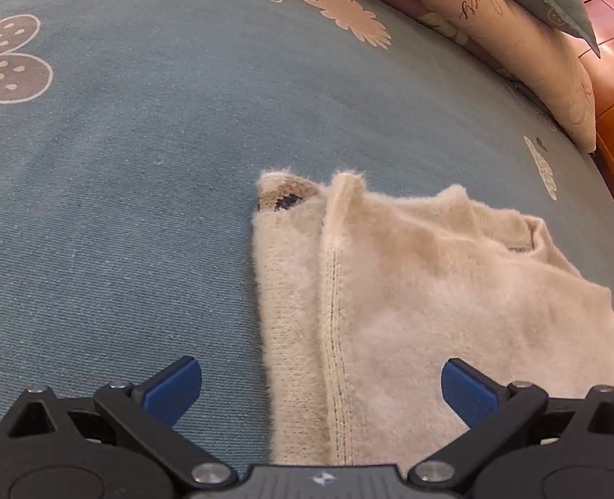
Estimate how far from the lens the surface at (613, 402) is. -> 6 cm
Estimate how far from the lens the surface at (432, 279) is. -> 24 cm
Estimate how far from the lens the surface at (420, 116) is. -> 40 cm
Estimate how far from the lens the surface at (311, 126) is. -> 29 cm
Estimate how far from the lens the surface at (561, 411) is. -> 7 cm
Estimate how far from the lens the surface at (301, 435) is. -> 16 cm
